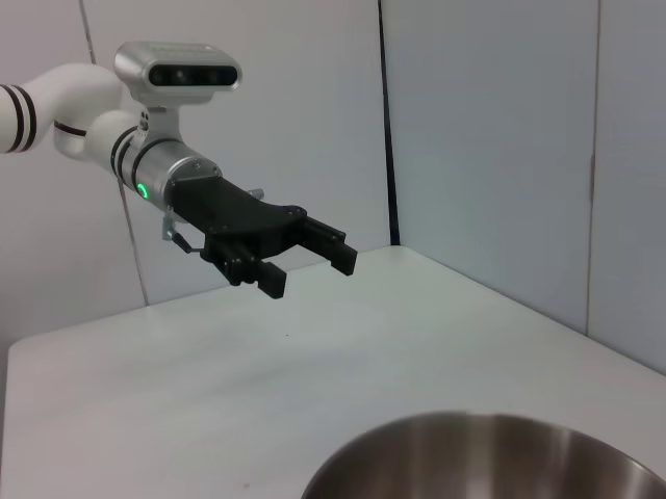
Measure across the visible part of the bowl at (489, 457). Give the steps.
Real span: about 18.3 cm
Opposite edges: (332, 455), (628, 455)
Apparent span = 628 - 332 = 296 px
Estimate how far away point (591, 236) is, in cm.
66.9
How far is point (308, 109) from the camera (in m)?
0.933
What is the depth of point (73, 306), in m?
0.870
